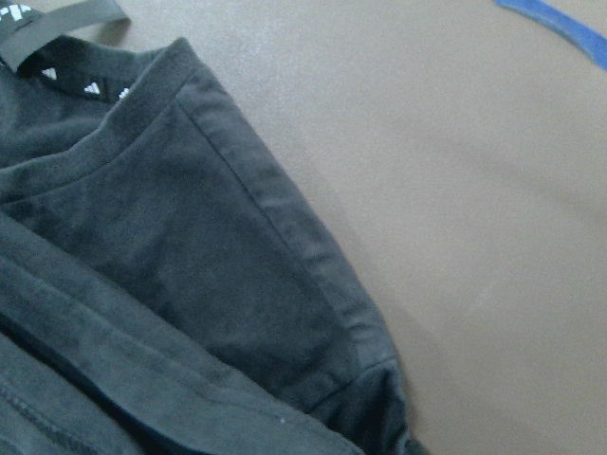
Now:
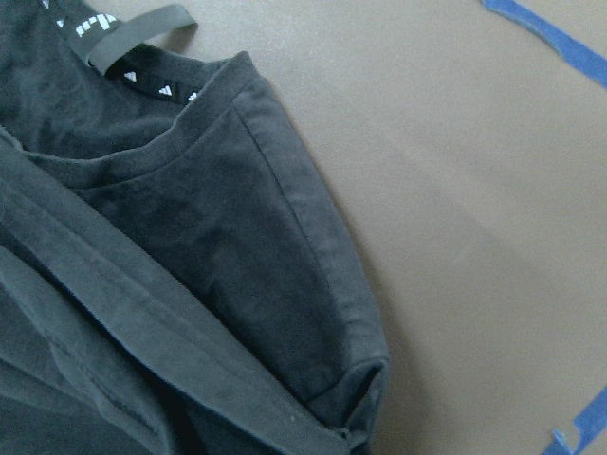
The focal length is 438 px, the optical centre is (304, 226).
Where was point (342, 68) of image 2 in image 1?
[329, 76]
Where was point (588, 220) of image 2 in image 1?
out of view
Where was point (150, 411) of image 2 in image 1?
out of view
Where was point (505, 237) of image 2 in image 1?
[533, 278]
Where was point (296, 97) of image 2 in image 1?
[274, 109]
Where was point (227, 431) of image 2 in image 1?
out of view
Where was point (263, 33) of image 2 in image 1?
[235, 37]
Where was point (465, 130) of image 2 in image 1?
[478, 147]
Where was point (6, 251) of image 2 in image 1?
out of view
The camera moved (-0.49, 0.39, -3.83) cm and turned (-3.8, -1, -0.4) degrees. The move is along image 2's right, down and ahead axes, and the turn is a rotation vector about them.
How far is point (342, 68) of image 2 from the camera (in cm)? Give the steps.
In image 1: (329, 76)
Lens distortion: small
Without the rotation = (329, 76) rotated by (3.8, 1, 0.4) degrees = (339, 43)
Parallax in y = 43 - 68 = -25 px
Pixels from centre = 43 - 226 = -183 px
Depth = (focal length * move down - pixels from centre * move ahead) / parallax = (438 * 0.39 - (-183) * (-3.83)) / (-25) = (170.82 - 700.89) / (-25) = -530.07 / (-25) = 21.2 cm
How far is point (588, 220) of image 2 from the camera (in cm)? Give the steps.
In image 1: out of view, so can't triangulate
Depth by eye: about 18.0 cm
